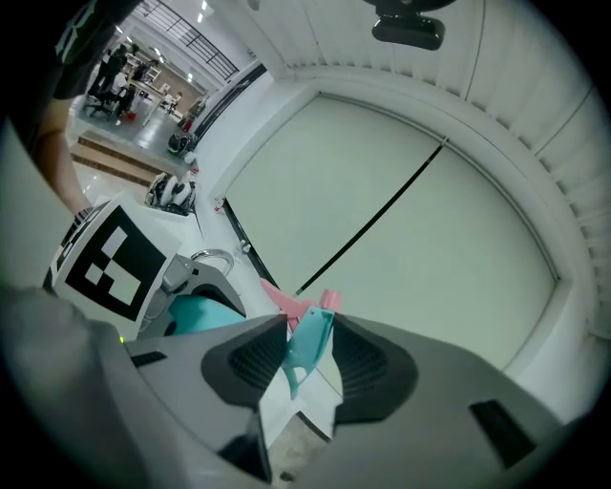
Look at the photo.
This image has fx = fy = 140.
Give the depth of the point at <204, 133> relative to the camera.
Depth: 2603 mm.
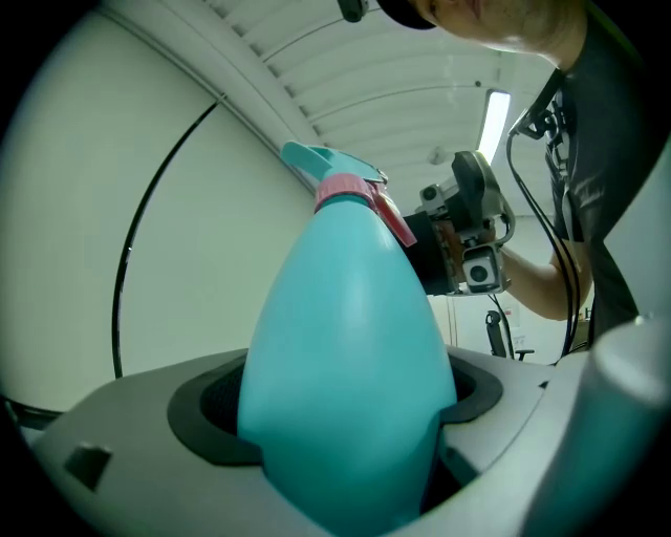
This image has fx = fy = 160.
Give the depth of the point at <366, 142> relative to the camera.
Depth: 1495 mm.
